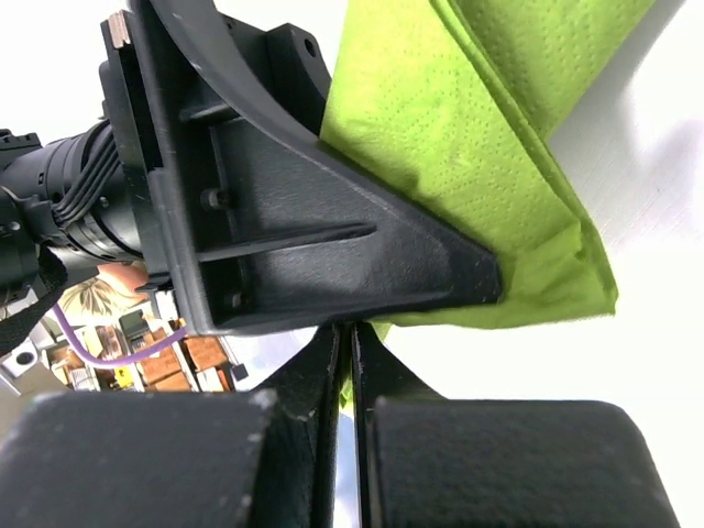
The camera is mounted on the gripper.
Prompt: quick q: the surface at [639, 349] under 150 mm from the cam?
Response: Yes.

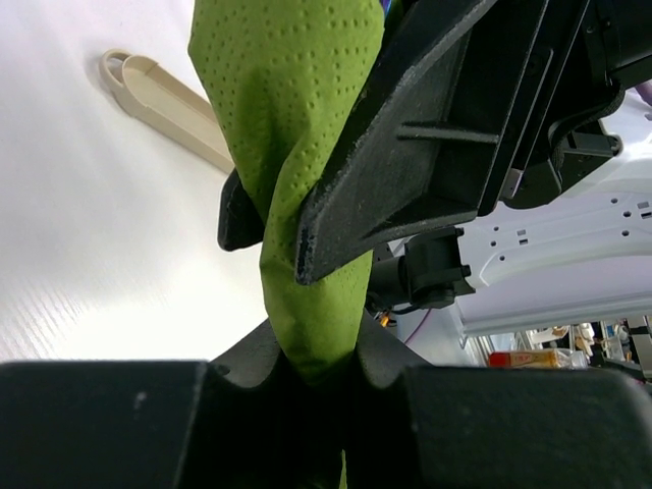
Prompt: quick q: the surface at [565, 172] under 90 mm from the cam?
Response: No.

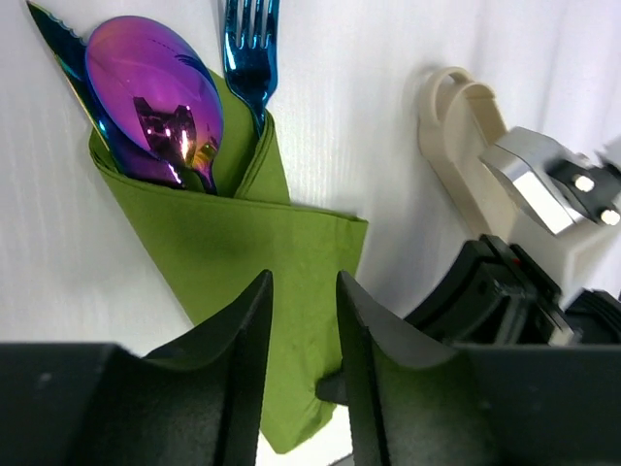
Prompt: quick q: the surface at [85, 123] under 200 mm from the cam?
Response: Yes.

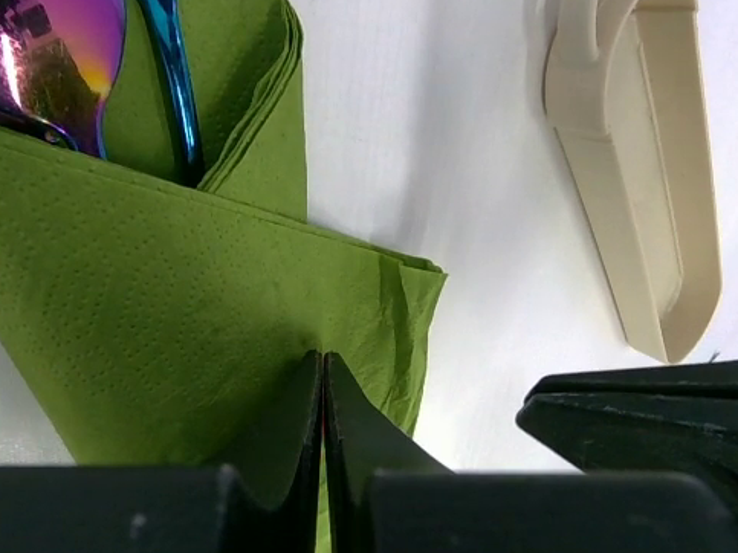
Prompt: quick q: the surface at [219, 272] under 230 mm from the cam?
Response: Yes.

